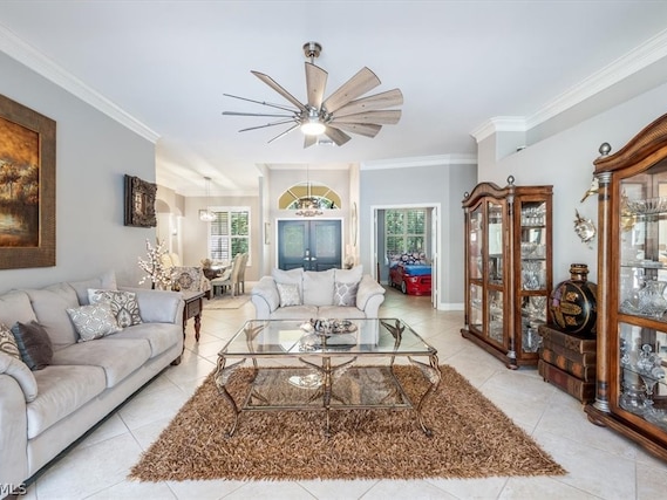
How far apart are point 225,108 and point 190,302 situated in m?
2.31

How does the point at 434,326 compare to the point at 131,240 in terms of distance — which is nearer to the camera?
the point at 131,240

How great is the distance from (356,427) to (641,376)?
1.93m

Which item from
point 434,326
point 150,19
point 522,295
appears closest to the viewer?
point 150,19

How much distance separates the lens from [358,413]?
2.33 metres

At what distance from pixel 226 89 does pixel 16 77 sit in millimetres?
1662

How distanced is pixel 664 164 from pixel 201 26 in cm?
315

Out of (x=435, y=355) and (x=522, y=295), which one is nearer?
(x=435, y=355)

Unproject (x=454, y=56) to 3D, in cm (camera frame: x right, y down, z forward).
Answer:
(102, -164, 269)

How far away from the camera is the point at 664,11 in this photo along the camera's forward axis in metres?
2.27

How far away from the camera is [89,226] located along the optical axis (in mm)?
3186

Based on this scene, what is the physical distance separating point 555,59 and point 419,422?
3215mm

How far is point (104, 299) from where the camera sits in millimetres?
2747

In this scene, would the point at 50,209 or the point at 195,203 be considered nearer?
the point at 50,209

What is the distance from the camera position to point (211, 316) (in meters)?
5.36

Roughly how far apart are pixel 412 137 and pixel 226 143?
2.88 meters

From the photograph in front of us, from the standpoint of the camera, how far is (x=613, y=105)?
3.04 metres

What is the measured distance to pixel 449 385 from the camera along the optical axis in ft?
9.35

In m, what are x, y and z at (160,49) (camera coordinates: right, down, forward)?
(-1.41, -1.63, 2.45)

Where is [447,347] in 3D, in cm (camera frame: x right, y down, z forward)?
(141, 121, 394)

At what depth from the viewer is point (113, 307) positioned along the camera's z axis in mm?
2737

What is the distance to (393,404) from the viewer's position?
2242 millimetres

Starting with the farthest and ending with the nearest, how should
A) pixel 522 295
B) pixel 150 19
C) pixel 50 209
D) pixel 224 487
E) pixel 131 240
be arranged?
pixel 131 240, pixel 522 295, pixel 50 209, pixel 150 19, pixel 224 487
